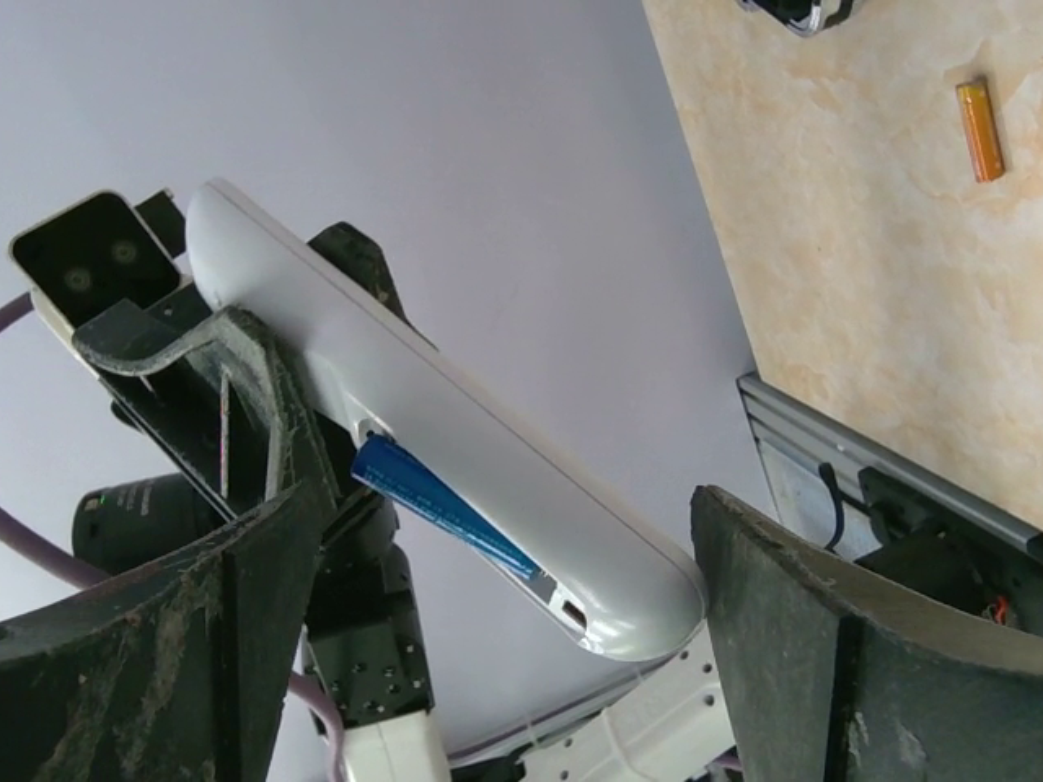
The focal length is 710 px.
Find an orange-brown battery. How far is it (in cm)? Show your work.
Pixel: (976, 109)
Endpoints: (970, 82), (991, 180)
Span in pixels = √((991 - 970)² + (180 - 82)²) = 100 px
Real span ≈ 4.3 cm
Depth = focal length · real span / span in pixels = 710 · 4.3 / 100 = 30.5 cm
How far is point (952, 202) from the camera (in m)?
0.34
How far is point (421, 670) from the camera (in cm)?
32.7
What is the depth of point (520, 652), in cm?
77.7
